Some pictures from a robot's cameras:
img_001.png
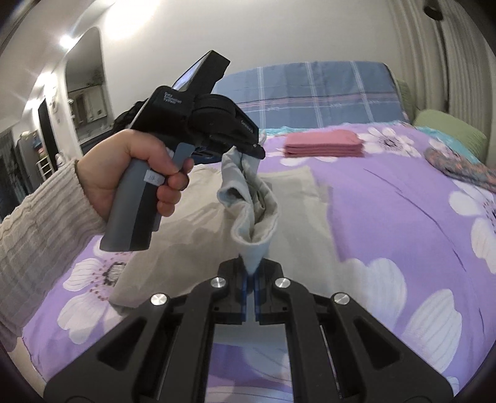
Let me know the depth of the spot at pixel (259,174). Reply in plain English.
13.2 inches or so.
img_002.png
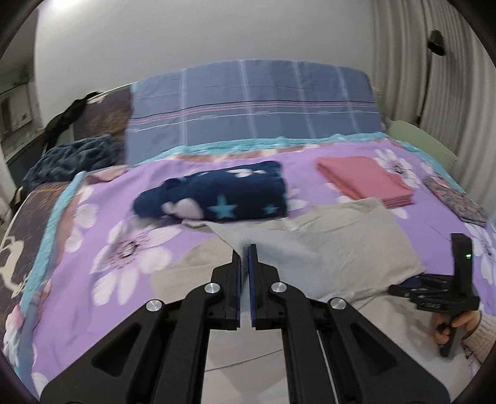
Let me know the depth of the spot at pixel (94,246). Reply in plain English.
About 13.6 inches from the camera.
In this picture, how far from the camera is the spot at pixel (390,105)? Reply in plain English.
Around 41.0 inches.
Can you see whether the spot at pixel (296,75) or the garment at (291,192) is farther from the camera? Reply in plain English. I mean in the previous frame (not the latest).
I think the spot at pixel (296,75).
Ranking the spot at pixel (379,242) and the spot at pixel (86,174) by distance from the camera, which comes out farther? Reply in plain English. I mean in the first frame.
The spot at pixel (379,242) is the farther one.
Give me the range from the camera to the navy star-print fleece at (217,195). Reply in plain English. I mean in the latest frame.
It's roughly 15.1 inches from the lens.
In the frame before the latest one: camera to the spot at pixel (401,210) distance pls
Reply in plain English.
About 6.9 inches from the camera.
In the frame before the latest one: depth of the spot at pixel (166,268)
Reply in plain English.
About 6.9 inches from the camera.
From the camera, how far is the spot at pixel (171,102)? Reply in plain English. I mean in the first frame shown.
The camera is 4.8 inches from the spot at pixel (171,102).
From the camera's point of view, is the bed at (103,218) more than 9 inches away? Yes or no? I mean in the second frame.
yes
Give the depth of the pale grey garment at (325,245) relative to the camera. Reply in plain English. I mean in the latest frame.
The camera is 12.1 inches from the pale grey garment at (325,245).
